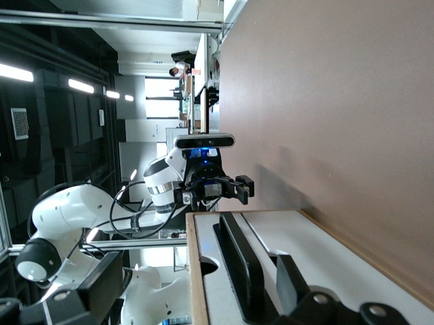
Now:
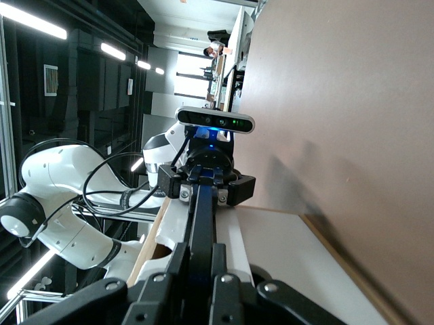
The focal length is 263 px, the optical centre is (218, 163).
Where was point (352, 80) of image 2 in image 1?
[314, 99]
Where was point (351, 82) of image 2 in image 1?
[313, 101]
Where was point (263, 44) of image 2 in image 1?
[231, 66]
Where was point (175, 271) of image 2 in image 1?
on the gripper
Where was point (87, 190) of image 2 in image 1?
[100, 222]
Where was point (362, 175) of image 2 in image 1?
[334, 171]
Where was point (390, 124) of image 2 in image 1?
[346, 131]
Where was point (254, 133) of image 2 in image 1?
[235, 145]
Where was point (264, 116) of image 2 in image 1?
[245, 131]
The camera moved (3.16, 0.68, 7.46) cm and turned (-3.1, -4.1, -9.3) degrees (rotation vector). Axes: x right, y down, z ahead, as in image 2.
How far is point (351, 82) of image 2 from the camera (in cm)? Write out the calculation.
Same point in image 1: (313, 101)
Lens distortion: small
With the camera's turn undone = (313, 101) rotated by (3.1, 4.1, 9.3) degrees = (347, 102)
Disparity in y = 102 - 82 = 20 px
Pixels from centre = 102 - 163 = -61 px
Depth = (focal length × move down - pixels from centre × move ahead) / disparity = (263 × 0.68 - (-61) × 7.46) / 20 = (178.84 - (-455.06)) / 20 = 633.9 / 20 = 31.7 cm
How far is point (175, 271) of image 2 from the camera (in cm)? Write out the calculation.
Same point in image 1: it moves with the camera, so can't triangulate
Estimated depth ≈ 12.6 cm
